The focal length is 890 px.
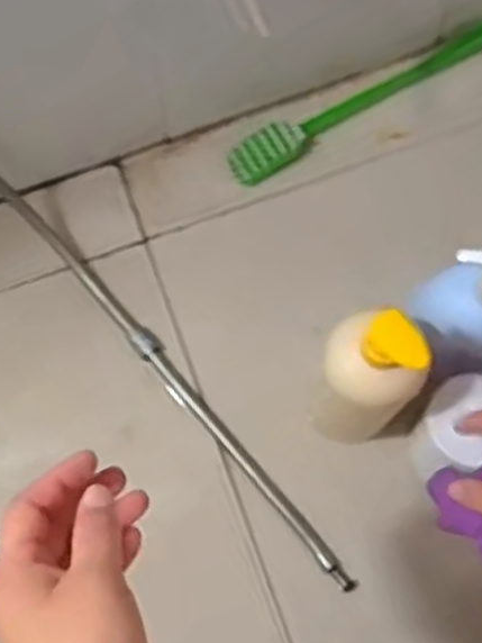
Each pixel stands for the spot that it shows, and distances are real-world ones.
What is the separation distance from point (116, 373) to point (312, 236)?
0.254 meters

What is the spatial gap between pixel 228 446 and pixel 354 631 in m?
0.213

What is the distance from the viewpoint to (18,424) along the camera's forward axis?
0.894m

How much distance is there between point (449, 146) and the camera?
0.981 meters

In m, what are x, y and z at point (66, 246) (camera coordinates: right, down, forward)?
(-0.186, -0.080, 0.941)

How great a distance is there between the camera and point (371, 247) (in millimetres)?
947

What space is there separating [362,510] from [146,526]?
21.7 centimetres

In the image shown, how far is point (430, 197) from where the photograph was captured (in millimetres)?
958

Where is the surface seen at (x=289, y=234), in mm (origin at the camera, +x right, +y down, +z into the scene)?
(51, -92, 954)

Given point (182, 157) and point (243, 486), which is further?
point (182, 157)

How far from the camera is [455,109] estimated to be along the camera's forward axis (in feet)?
3.298

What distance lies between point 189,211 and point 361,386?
350 mm

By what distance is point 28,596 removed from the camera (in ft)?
1.192

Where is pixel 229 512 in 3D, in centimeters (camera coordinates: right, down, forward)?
(-1.1, 19.0, 87.4)

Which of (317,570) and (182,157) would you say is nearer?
(317,570)

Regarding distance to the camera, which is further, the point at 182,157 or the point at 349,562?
the point at 182,157

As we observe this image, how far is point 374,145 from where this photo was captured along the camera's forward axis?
97.0 cm

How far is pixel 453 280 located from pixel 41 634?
1.751 feet

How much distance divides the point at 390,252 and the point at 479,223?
9.8cm

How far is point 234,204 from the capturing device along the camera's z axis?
3.144 ft

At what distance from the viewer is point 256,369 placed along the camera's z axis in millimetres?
917
